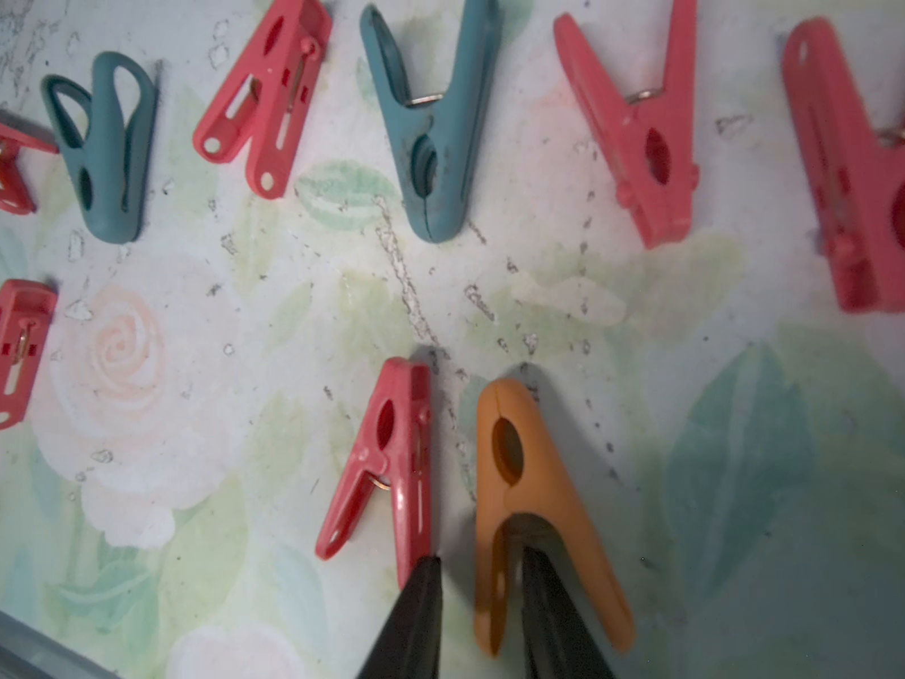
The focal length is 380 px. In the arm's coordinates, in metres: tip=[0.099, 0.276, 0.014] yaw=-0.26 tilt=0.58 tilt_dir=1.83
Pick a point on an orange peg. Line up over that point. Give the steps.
Orange peg: at (535, 500)
Spot straight below the gripper: (474, 569)
Error right in the image ≈ 0.016 m
Error up in the image ≈ 0.020 m
Image right, in the arm's axes = (cos(yaw), sin(yaw)) = (cos(-0.26), sin(-0.26)) = (0.966, -0.257)
Image up, in the arm's axes = (-sin(yaw), cos(yaw)) = (0.257, 0.966)
Move = error right * image right + error up * image up = 0.016 * (0.966, -0.257) + 0.020 * (0.257, 0.966) = (0.021, 0.015) m
Target = tip + move = (0.099, 0.276) + (0.021, 0.015) = (0.120, 0.291) m
Distance to move = sqrt(0.021^2 + 0.015^2) = 0.026 m
Lined up to begin with (within 0.02 m)? 0.026 >= 0.02, so no
